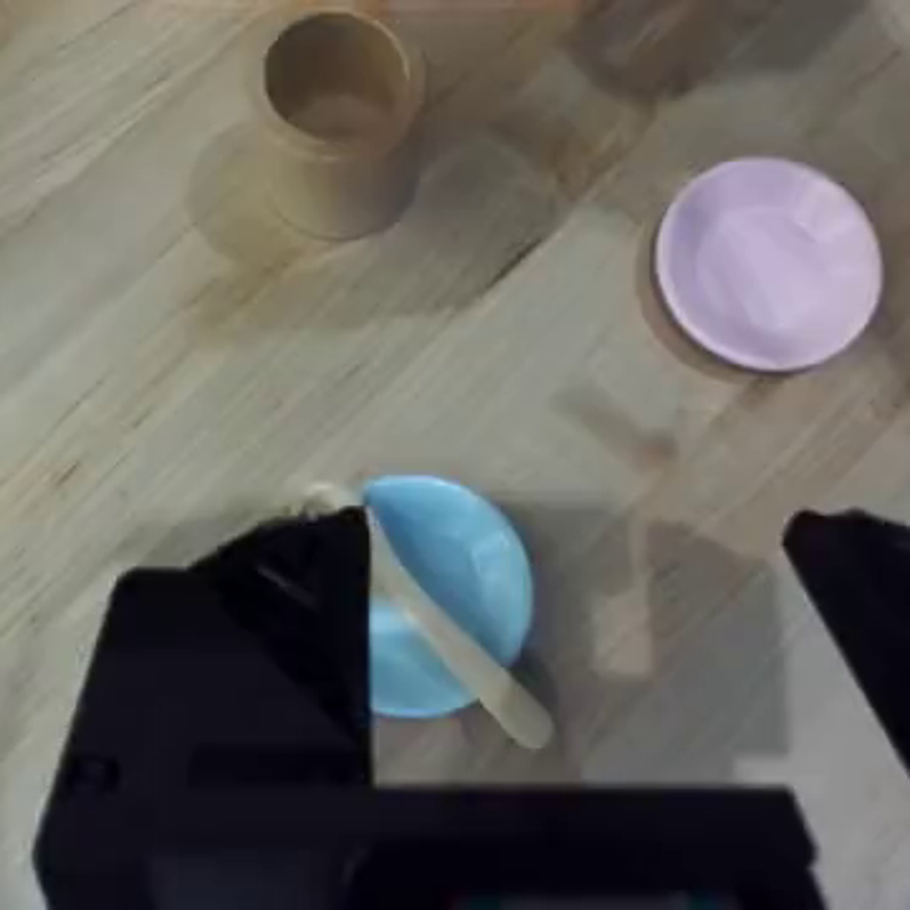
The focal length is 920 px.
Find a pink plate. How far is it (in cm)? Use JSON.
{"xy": [769, 266], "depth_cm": 33.2}
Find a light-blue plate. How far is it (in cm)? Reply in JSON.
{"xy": [456, 539], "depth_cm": 30.9}
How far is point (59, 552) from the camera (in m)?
0.313
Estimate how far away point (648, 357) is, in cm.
33.0
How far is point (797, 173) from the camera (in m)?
0.331
